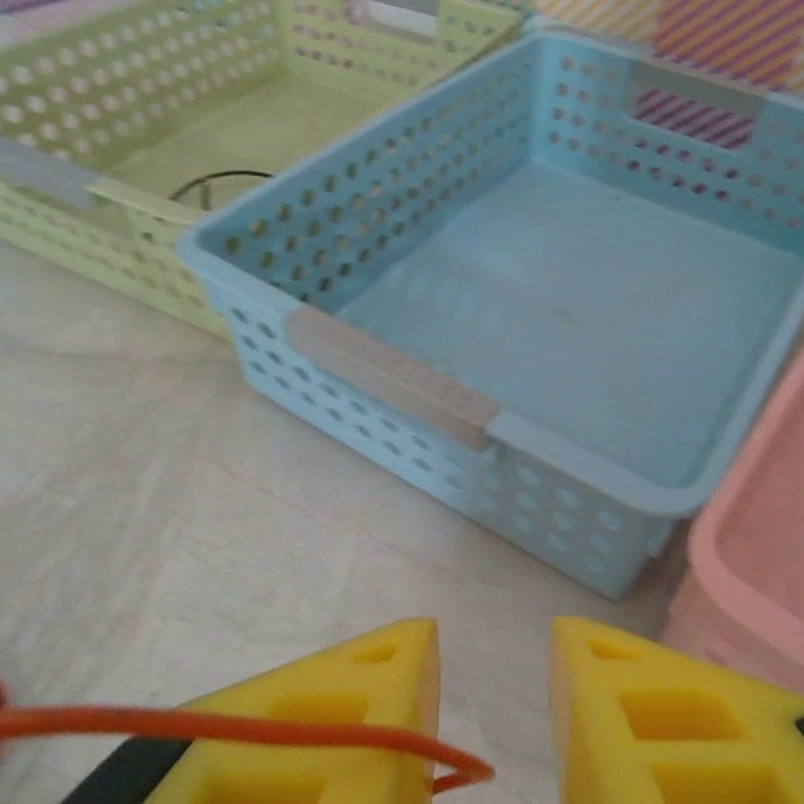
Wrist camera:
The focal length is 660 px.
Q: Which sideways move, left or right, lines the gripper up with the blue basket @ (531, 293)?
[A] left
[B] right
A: [B] right
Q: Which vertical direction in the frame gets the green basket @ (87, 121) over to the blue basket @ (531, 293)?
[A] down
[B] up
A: [A] down
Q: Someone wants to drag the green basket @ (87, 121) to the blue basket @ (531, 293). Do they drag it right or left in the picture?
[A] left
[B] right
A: [B] right
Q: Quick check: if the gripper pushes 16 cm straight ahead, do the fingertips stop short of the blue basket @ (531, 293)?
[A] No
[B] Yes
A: [B] Yes
